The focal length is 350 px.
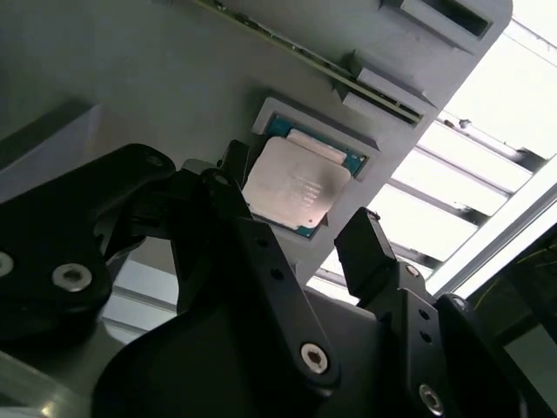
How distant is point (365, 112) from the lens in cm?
13.5

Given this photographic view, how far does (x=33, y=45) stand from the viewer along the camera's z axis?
0.479ft

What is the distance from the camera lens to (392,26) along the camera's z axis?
5.40 inches

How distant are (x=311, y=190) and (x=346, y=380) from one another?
106mm

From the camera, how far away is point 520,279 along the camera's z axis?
49.97 inches

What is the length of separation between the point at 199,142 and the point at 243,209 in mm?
79

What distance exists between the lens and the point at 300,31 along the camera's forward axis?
0.140 m

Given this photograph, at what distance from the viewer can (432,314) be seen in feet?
0.315

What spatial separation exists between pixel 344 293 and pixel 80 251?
19.8 cm

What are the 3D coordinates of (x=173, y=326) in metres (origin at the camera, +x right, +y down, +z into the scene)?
(-0.020, 0.023, 0.065)

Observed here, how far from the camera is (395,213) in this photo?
197 millimetres

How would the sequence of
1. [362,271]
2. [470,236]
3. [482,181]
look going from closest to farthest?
[362,271] → [482,181] → [470,236]

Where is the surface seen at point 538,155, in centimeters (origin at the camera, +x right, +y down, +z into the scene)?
(13.5, -2.7, 17.6)

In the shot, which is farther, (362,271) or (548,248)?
(548,248)

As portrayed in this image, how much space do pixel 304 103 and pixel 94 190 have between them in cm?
10.2

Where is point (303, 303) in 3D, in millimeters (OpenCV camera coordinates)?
(6, 21, 73)

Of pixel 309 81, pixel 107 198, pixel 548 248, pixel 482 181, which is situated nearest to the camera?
pixel 107 198

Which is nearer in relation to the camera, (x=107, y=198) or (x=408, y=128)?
(x=107, y=198)

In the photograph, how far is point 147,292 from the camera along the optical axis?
240 millimetres

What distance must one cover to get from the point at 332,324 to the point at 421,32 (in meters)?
0.122

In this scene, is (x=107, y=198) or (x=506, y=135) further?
(x=506, y=135)

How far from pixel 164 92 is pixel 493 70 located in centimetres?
14.8

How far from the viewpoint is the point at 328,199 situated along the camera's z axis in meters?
0.167
